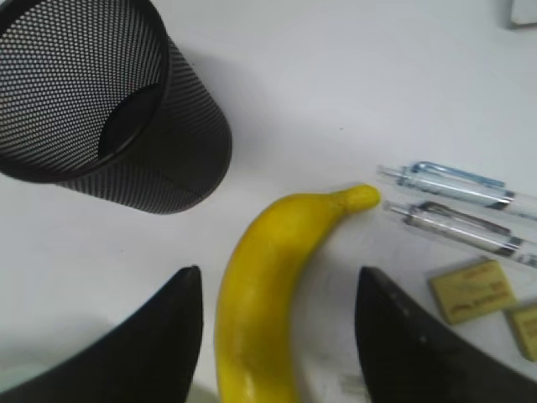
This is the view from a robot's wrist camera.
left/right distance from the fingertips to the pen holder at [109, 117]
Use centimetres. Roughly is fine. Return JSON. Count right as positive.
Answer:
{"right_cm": -10}
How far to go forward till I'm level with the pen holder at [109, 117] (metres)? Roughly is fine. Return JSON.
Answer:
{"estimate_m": 0.14}
